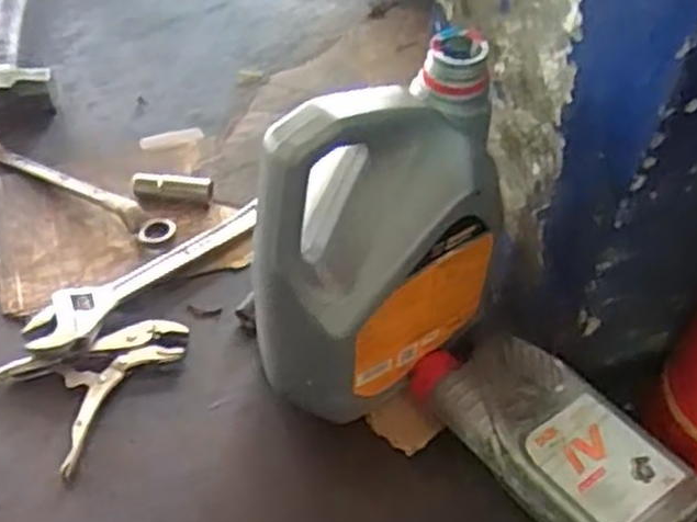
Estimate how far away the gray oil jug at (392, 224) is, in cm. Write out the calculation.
Edges: (471, 33), (332, 423)
Actual span ≈ 31.2 cm
Apparent span = √((471 - 332)² + (423 - 33)²) = 414 px
Focal length ≈ 850 px
Distance from the camera = focal length · actual span / apparent span = 850 · 31.2 / 414 = 64.1 cm
